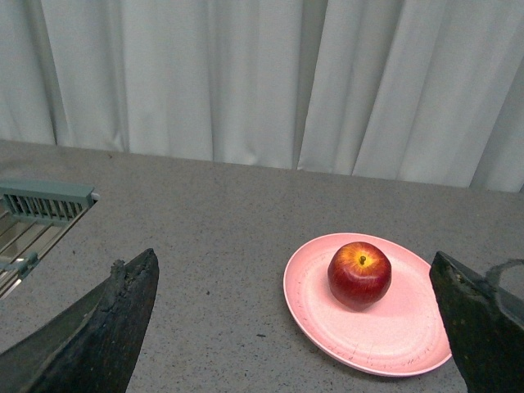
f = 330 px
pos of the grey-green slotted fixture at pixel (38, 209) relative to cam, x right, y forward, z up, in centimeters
(-45.5, 66.1, -1.6)

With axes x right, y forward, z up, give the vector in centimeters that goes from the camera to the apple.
(11.9, 39.7, -8.4)

